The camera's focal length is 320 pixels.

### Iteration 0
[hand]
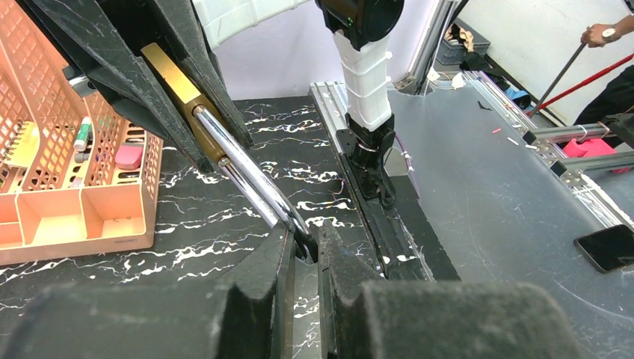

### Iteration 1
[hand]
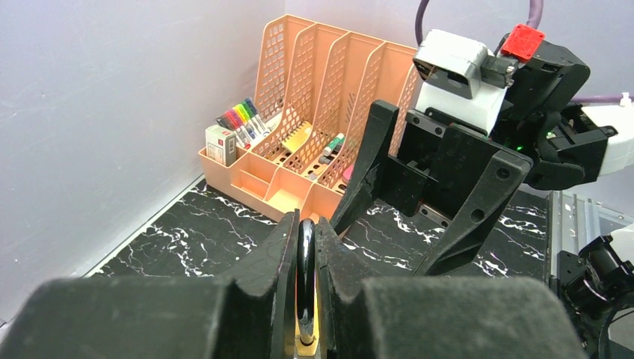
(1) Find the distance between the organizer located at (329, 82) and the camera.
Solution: 69.0 cm
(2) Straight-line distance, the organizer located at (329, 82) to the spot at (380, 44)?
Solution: 12.8 cm
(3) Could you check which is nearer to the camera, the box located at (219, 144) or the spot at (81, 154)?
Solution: the spot at (81, 154)
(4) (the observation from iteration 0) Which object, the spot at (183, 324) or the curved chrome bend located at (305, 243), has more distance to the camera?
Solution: the curved chrome bend located at (305, 243)
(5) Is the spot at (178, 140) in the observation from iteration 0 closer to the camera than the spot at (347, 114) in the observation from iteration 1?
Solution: yep
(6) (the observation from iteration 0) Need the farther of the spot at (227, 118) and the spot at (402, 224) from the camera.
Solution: the spot at (402, 224)
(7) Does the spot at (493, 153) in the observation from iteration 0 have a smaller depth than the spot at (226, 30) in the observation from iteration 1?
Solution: nope
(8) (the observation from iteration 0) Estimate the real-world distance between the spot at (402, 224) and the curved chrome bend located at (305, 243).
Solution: 52.2 cm
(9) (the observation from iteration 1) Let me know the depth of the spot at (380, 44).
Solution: 62.7 cm
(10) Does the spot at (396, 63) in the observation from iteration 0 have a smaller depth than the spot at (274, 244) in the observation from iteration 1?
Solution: nope
